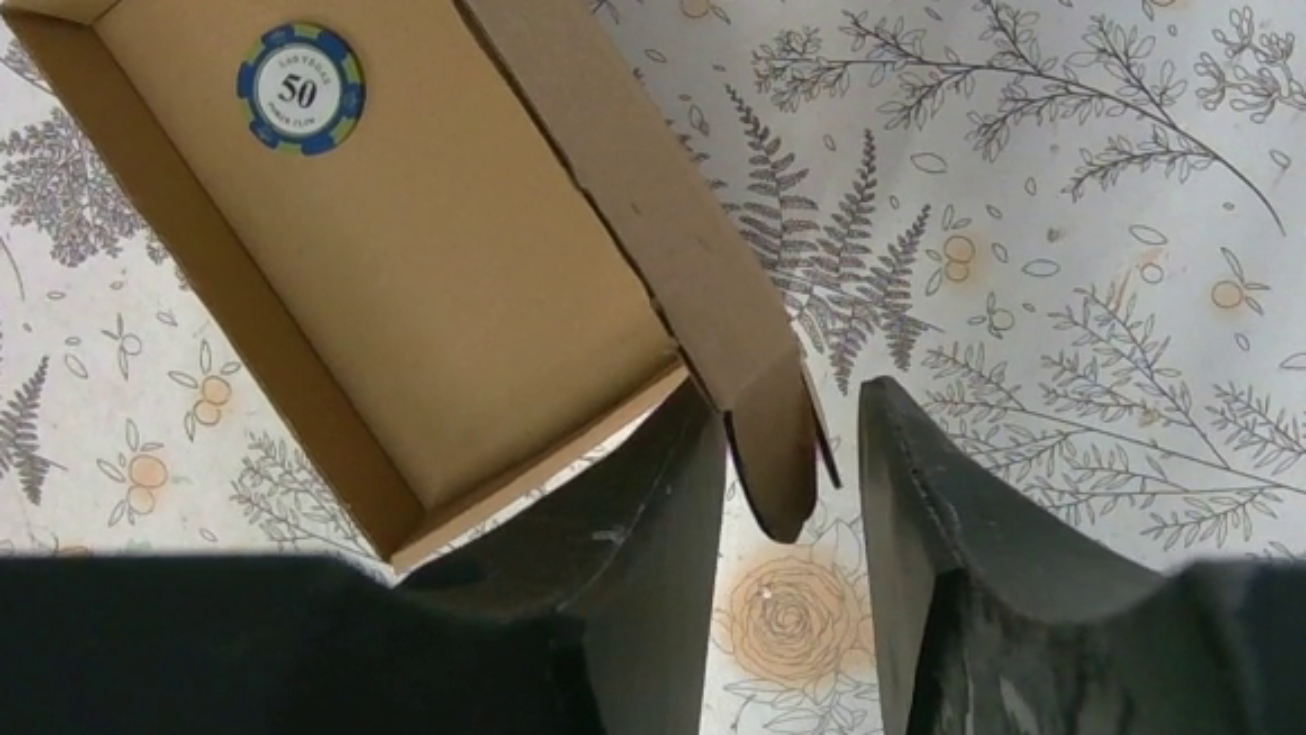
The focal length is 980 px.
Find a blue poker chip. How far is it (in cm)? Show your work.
Pixel: (300, 75)
Opposite edges: (301, 23), (301, 153)
Span in pixels = 153 - 23 = 130 px
Physical span ≈ 4.0 cm
Distance = focal length · physical span / span in pixels = 980 · 4.0 / 130 = 30.2 cm
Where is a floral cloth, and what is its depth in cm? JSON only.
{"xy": [1181, 41], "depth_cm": 27.9}
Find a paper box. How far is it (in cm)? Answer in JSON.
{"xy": [473, 277], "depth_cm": 29.8}
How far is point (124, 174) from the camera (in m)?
0.280
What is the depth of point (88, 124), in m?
0.278
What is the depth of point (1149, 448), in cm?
28.8
